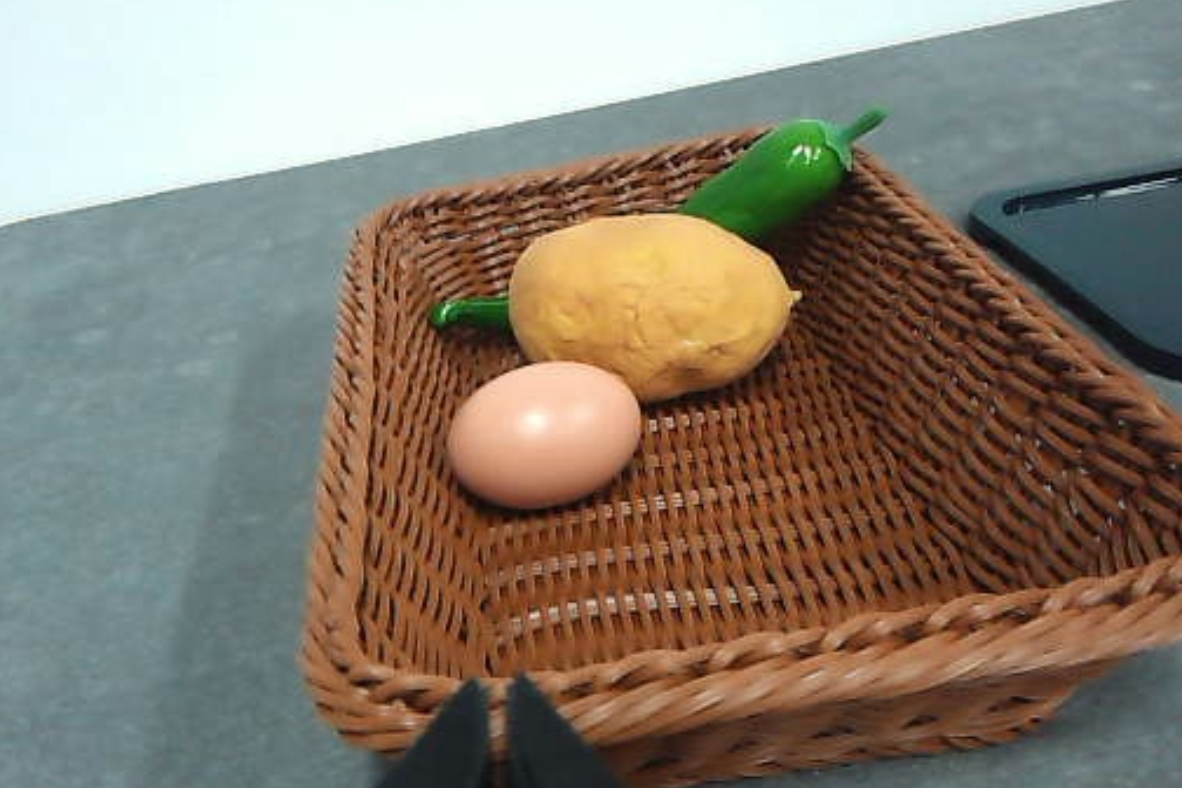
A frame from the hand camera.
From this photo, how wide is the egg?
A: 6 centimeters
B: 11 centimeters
A: 6 centimeters

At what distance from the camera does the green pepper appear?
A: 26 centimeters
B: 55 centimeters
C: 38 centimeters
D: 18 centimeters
C: 38 centimeters

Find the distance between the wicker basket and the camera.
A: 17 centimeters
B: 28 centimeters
B: 28 centimeters

